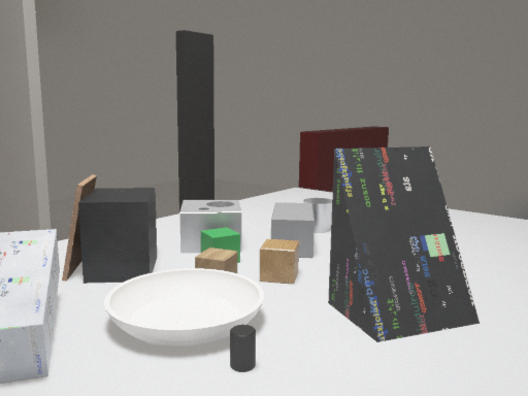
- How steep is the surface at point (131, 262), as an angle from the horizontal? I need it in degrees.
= 90
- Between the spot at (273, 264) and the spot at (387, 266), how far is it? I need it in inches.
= 6
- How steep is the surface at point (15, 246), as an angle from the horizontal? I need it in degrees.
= 11
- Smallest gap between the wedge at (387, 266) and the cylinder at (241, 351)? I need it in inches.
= 4
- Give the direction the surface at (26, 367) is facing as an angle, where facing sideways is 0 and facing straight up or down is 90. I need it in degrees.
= 11
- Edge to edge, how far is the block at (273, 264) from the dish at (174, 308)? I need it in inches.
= 2
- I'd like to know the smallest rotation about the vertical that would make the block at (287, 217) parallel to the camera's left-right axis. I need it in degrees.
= 86
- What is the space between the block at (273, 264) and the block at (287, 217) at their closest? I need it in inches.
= 2
